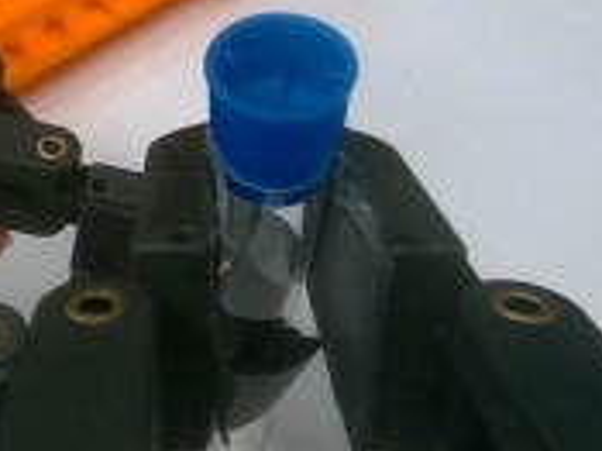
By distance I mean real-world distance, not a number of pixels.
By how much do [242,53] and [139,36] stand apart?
10.99 inches

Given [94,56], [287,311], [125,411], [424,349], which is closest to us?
[125,411]

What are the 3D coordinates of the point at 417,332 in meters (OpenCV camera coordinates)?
(0.011, 0.010, 0.078)

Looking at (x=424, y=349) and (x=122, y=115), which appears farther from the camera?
(x=122, y=115)

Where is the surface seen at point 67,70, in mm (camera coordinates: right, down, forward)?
(-110, -73, 336)

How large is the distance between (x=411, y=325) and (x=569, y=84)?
269 millimetres

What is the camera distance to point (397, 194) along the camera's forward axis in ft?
0.278

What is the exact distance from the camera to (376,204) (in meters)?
0.083

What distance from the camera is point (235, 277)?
107mm

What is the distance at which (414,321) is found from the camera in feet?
0.255

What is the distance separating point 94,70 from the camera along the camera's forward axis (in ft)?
1.102

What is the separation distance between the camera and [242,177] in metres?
0.082

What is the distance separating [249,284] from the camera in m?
0.108

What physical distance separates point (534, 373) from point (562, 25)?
308mm

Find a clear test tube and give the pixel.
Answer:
(256, 256)

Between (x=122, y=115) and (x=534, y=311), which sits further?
(x=122, y=115)

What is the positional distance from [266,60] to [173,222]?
0.024 m

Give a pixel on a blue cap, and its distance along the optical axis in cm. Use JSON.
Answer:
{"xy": [280, 101], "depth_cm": 9.3}

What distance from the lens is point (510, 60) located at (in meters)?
0.329
